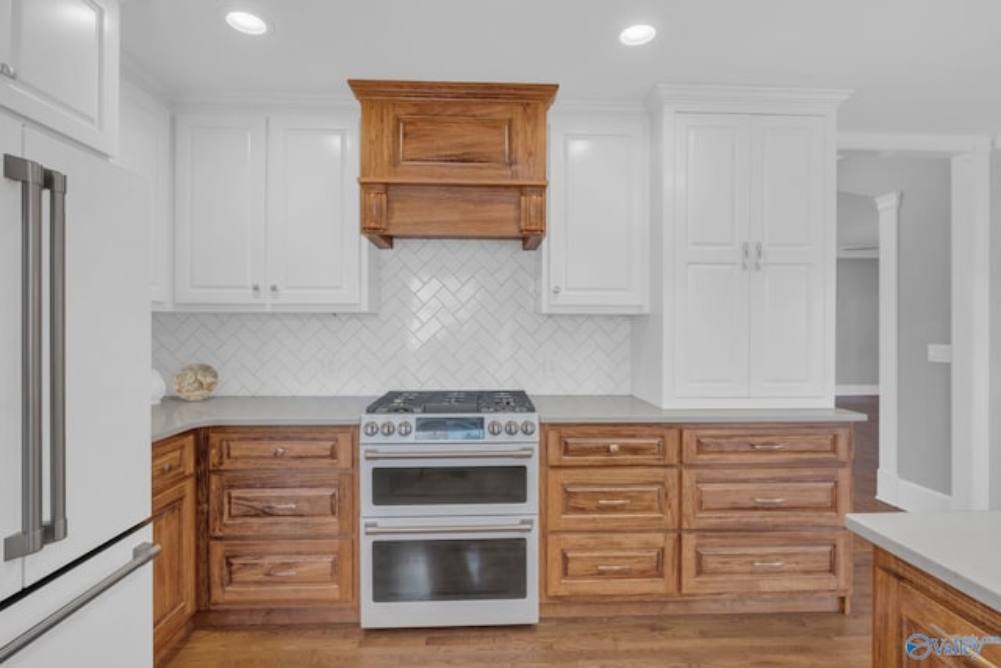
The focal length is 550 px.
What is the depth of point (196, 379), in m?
2.803
